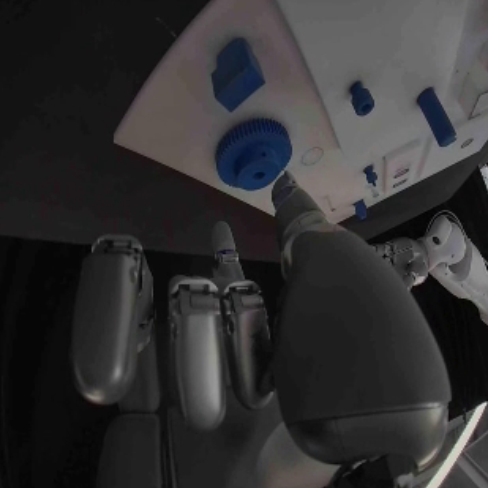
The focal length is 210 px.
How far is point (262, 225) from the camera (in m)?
0.32
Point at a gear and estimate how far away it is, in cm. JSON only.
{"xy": [255, 155], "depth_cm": 14.4}
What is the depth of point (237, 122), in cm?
13.4
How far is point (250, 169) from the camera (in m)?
0.15
